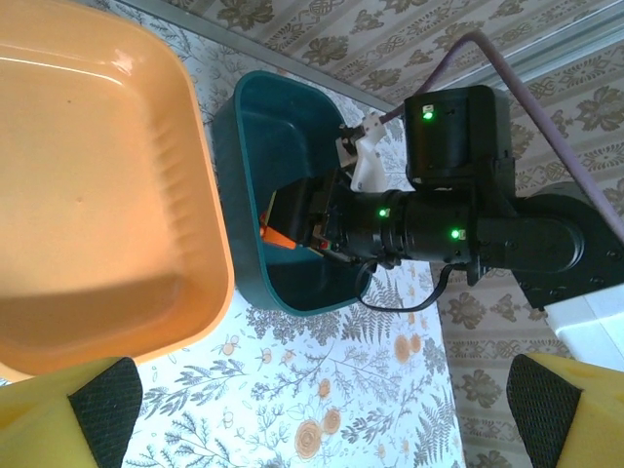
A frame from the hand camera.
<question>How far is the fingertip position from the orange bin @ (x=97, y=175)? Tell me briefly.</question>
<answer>Measured from the fingertips, the orange bin @ (x=97, y=175) is 284 millimetres away.</answer>
